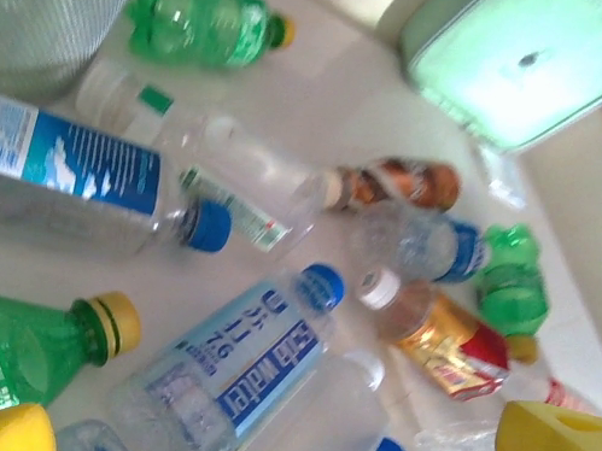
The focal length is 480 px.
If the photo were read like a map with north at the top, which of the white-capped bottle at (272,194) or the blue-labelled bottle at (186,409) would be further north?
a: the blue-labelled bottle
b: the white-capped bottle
b: the white-capped bottle
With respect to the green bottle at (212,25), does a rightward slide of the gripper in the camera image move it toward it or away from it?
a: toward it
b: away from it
b: away from it
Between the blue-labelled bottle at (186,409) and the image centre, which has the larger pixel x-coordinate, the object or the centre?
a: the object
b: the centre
b: the centre
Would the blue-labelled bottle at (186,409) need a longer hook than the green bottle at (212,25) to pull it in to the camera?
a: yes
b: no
b: no
